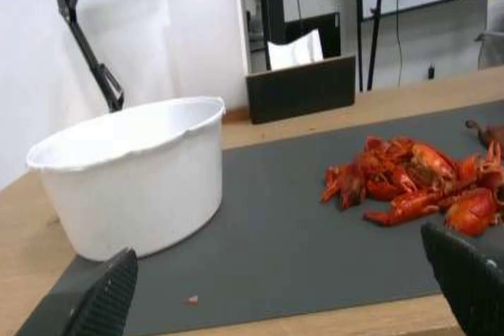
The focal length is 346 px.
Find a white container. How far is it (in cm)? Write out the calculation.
Position in the image: (134, 171)
Edges: (52, 206), (221, 156)
Span in pixels = sqrt((221 - 52)^2 + (206 - 156)^2) = 176 px
Real span: about 18.9 cm
Depth = focal length * real span / span in pixels = 346 * 18.9 / 176 = 37.2 cm
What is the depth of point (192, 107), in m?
0.52
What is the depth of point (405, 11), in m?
2.65
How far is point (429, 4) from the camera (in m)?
2.57
